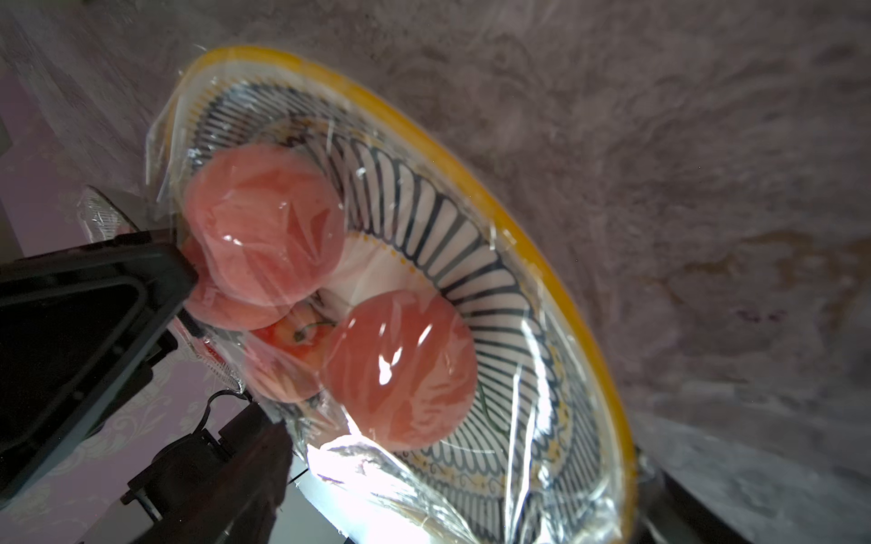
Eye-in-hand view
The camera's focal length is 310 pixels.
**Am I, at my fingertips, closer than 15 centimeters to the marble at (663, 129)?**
yes

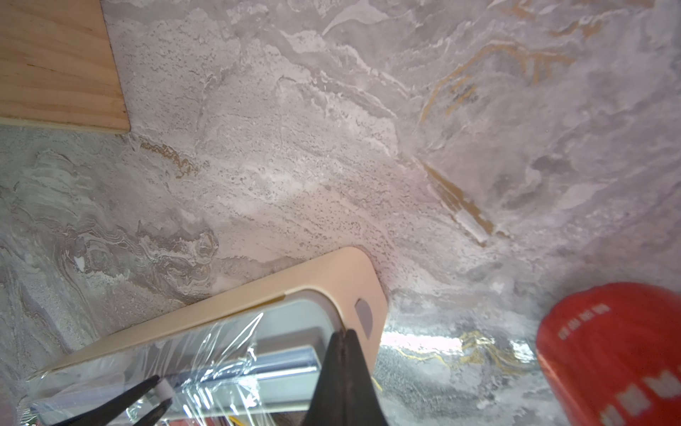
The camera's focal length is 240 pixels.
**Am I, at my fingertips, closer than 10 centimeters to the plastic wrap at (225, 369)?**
yes

